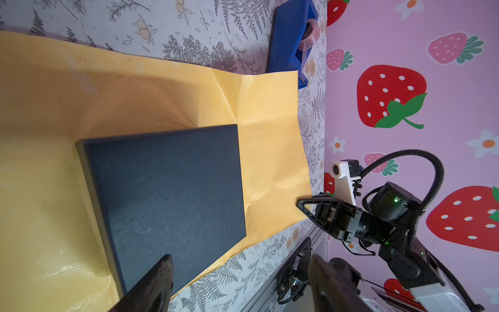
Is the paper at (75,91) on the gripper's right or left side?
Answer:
left
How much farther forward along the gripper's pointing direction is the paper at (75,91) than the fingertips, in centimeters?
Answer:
roughly 10.0 cm
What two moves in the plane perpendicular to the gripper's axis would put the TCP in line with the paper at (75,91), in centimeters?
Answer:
14.1 cm to the left / 7.3 cm up
